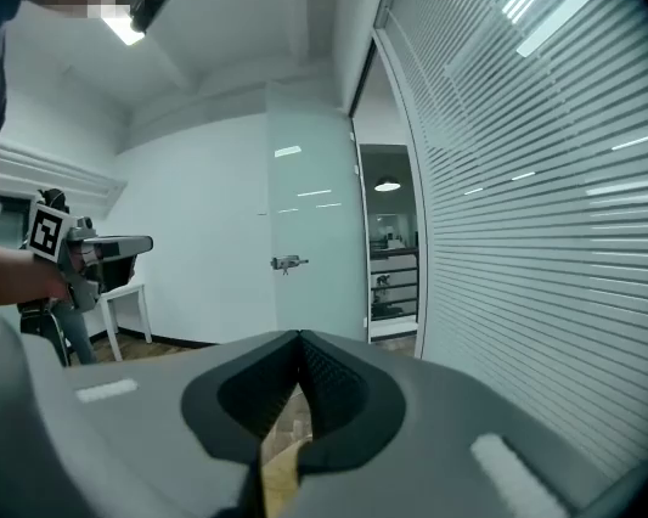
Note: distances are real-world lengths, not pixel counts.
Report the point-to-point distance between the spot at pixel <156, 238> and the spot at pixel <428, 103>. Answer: About 8.3 ft.
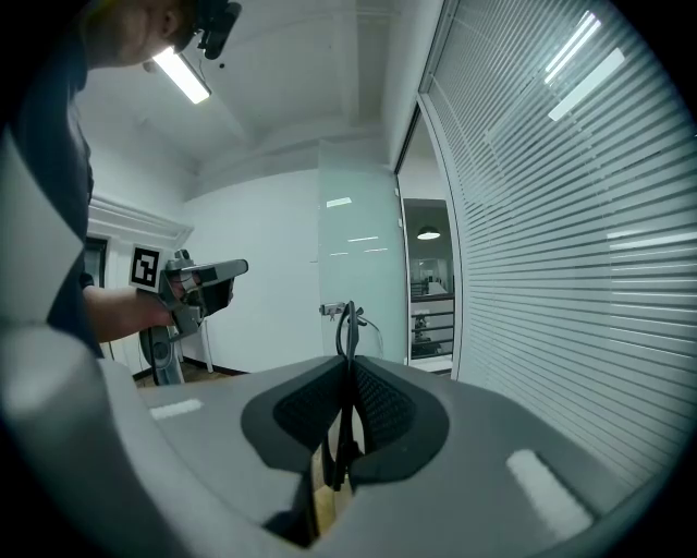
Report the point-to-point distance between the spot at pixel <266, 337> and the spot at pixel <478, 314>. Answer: About 6.4 ft.
